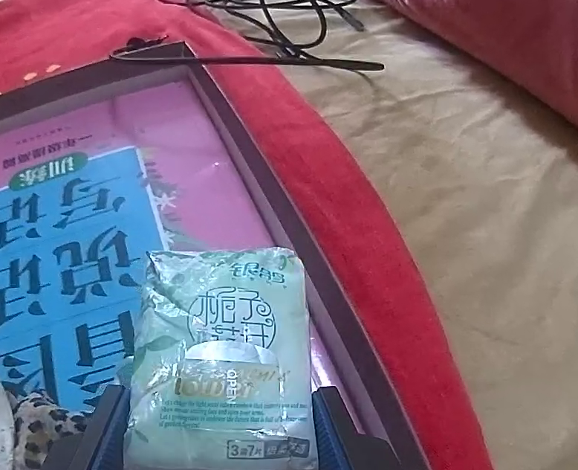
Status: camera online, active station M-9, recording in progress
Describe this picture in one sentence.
A gripper is at a pale green pack with Chinese writing, over a shallow dark-rimmed tray holding something pink and blue, with red and beige fabric and black cables around it.
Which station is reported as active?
M-9
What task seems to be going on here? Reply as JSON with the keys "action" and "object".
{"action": "picking up or putting down", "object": "pale green pack"}
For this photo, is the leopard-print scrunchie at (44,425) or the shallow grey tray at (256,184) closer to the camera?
The leopard-print scrunchie, by the look of it.
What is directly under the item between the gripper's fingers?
a pink and blue printed cover
